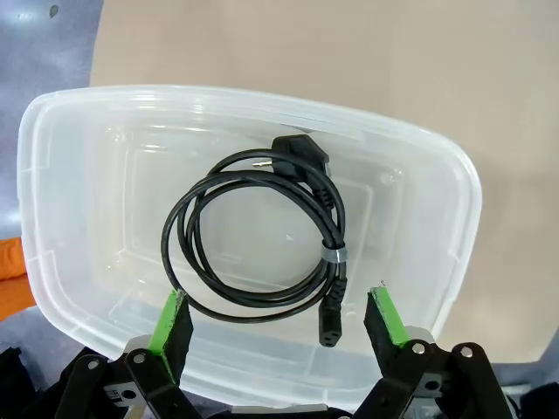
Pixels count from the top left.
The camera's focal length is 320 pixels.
range to point (6, 230): 61.1 in
range to point (517, 159): 9.3 in
range to point (489, 274): 10.6 in
range to point (189, 265): 12.4 in
range to point (268, 207): 11.3 in
range to point (416, 197): 10.4 in
